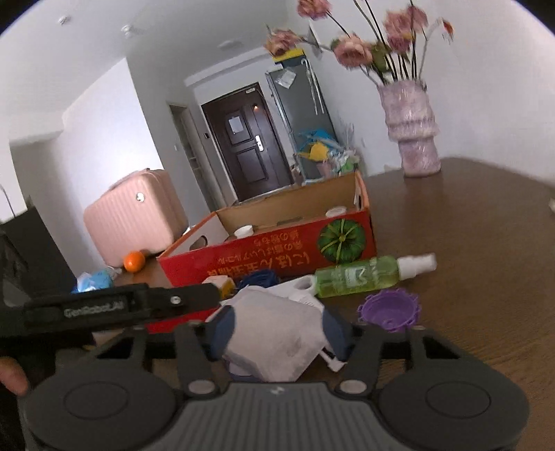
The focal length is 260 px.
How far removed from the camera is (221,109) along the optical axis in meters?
4.270

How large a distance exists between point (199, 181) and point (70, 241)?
2.301 meters

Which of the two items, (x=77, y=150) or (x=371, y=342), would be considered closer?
(x=371, y=342)

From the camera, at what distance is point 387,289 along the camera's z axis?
24.9 cm

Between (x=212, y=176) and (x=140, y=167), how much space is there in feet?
5.137

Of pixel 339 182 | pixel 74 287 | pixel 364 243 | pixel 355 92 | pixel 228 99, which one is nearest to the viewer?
pixel 364 243

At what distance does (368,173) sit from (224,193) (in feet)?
10.246

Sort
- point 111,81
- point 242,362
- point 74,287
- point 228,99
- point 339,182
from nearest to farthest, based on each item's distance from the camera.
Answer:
point 242,362
point 339,182
point 74,287
point 111,81
point 228,99

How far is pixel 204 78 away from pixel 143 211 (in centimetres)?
445.0

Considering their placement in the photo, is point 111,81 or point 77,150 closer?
point 111,81

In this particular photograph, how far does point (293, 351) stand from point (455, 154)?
0.824 meters

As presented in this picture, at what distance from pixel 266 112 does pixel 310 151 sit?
2.261m

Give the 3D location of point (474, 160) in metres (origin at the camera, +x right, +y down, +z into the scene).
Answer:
(0.558, -0.260, 0.550)

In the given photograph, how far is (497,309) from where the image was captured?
161mm

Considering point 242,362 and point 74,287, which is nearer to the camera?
point 242,362

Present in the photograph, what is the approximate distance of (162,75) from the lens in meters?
2.915

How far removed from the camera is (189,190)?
321.2cm

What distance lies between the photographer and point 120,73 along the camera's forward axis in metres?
2.095

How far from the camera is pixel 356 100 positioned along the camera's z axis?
1.548m

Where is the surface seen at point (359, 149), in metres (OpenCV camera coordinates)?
(0.673, -0.853, 1.976)

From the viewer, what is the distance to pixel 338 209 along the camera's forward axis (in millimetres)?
485

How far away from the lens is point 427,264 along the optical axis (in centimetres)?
22.7

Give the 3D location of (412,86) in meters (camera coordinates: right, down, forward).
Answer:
(0.302, -0.371, 0.439)
